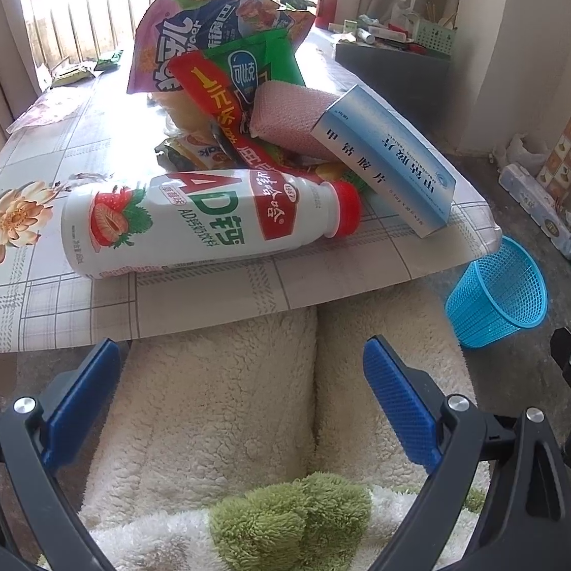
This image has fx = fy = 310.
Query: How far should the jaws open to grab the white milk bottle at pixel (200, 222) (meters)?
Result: approx. 0.059m
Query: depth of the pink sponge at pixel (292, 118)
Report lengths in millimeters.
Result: approx. 243mm
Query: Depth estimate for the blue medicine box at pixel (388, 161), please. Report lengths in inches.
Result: approx. 8.2in
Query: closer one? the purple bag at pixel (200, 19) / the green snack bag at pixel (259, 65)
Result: the purple bag
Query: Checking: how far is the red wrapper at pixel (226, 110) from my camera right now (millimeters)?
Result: approx. 238mm
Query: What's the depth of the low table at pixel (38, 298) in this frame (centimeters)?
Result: approx. 20.6cm
